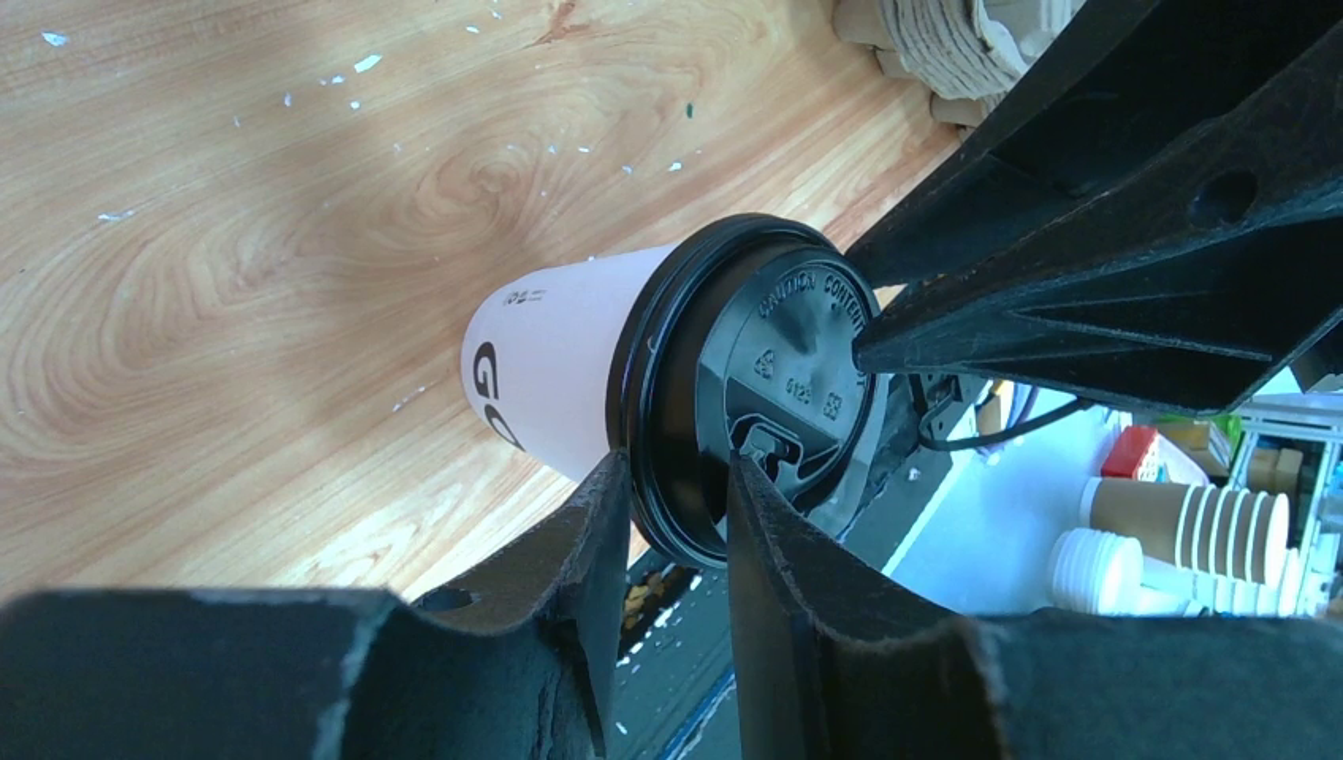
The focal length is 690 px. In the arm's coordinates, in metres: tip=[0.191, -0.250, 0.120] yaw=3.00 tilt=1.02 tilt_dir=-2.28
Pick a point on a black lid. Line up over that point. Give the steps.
Black lid: pixel (734, 376)
Going straight down, the gripper lands at: (677, 466)
Offset right in the picture ≈ 0.010 m
Offset up in the picture ≈ 0.020 m
Picture right, in the arm's axes = (cos(yaw), sin(yaw)) = (cos(3.00), sin(3.00)) = (-0.990, 0.141)
Picture up, in the arm's axes = (-sin(yaw), cos(yaw)) = (-0.141, -0.990)
Move = offset right × picture right + offset up × picture up = 0.010 × (-0.990, 0.141) + 0.020 × (-0.141, -0.990) = (-0.013, -0.018) m
Goal = tip + move = (0.191, -0.250) + (-0.013, -0.018) = (0.178, -0.268) m
Distance to move = √((-0.013)² + (-0.018)²) = 0.022 m
Lined up already (within 0.02 m)? 0.022 ≥ 0.02, so no
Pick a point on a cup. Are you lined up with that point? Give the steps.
Cup: pixel (664, 352)
Going straight down, the gripper lands at: (677, 466)
Offset right in the picture ≈ -0.005 m
Offset up in the picture ≈ 0.025 m
Picture right, in the arm's axes = (cos(yaw), sin(yaw)) = (cos(3.00), sin(3.00)) = (-0.990, 0.141)
Picture up, in the arm's axes = (-sin(yaw), cos(yaw)) = (-0.141, -0.990)
Move = offset right × picture right + offset up × picture up = -0.005 × (-0.990, 0.141) + 0.025 × (-0.141, -0.990) = (0.001, -0.025) m
Goal = tip + move = (0.191, -0.250) + (0.001, -0.025) = (0.192, -0.275) m
Distance to move = √(0.001² + (-0.025)²) = 0.025 m
Lined up (within 0.02 m)? 0.025 ≥ 0.02, so no
